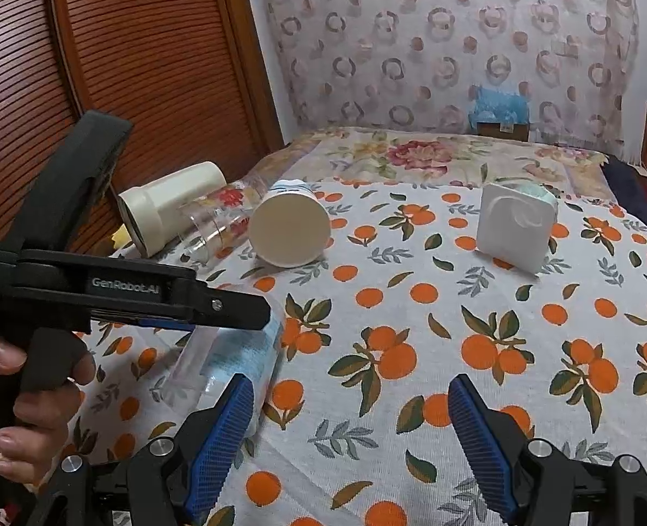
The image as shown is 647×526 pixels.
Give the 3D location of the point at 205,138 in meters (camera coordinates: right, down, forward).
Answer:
(-0.445, -0.472, 1.147)

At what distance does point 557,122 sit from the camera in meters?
1.511

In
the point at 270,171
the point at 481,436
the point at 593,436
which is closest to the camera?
the point at 481,436

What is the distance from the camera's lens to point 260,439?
0.580 feet

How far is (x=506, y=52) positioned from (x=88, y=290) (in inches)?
84.92

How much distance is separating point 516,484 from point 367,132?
152.0 centimetres

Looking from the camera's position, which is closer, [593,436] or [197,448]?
[197,448]

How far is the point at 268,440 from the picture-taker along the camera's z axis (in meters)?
0.176

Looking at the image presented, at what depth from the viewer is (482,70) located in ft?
5.236

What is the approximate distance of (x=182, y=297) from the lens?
13.0 cm

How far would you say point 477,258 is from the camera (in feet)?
0.858

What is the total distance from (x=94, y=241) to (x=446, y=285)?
0.974 m

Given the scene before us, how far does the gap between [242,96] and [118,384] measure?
52.51 inches

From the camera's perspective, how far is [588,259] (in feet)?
0.750

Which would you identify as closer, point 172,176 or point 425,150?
point 172,176

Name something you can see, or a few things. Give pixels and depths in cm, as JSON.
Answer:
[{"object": "cup", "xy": [226, 363], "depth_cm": 17.4}]

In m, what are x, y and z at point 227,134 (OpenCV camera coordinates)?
(-0.388, -0.518, 1.247)

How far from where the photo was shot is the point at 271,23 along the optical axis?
6.168ft
